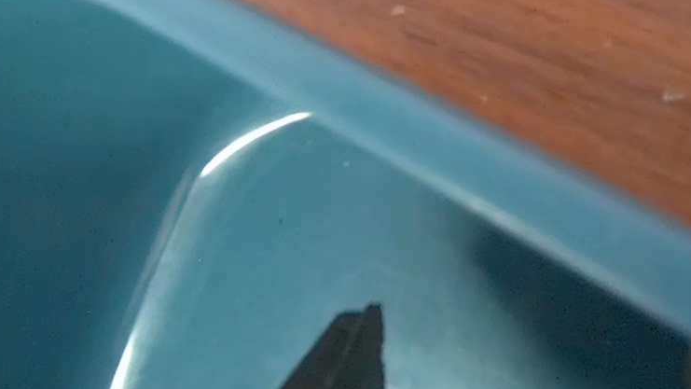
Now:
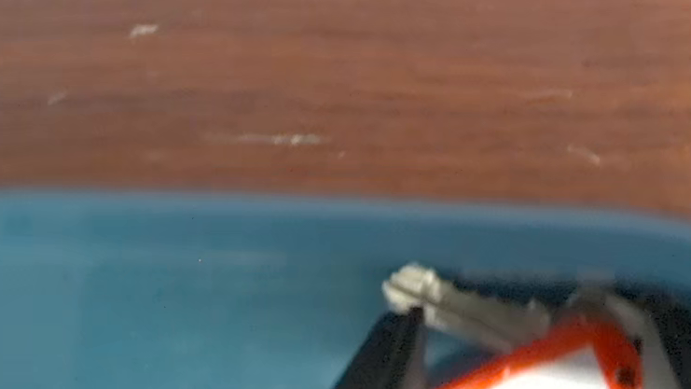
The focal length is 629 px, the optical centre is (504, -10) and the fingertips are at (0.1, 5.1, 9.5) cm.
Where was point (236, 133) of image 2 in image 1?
out of view
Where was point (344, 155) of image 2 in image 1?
out of view
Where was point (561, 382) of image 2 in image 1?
out of view
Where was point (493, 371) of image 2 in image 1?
out of view
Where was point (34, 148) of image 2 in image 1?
[634, 142]
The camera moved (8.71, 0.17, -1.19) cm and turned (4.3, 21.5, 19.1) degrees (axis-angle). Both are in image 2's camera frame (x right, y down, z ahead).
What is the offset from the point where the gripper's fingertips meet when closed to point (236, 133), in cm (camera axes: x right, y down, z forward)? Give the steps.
Same point in image 1: out of view, so can't triangulate
Depth ~ 13.2 cm
Right of the camera ~ -5.6 cm
Down from the camera ~ 2.8 cm
From the fingertips = (right, down, depth) - fingertips = (-5.6, 2.8, 13.2) - (0.1, 5.1, 9.5) = (-5.7, -2.3, 3.7) cm
Between the fingers? no
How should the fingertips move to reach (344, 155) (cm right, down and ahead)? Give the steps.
Same point in image 1: out of view, so can't triangulate
Depth ~ 13.2 cm
Right of the camera ~ -3.4 cm
Down from the camera ~ 3.2 cm
From the fingertips = (right, down, depth) - fingertips = (-3.4, 3.2, 13.2) - (0.1, 5.1, 9.5) = (-3.5, -1.9, 3.7) cm
Between the fingers? no
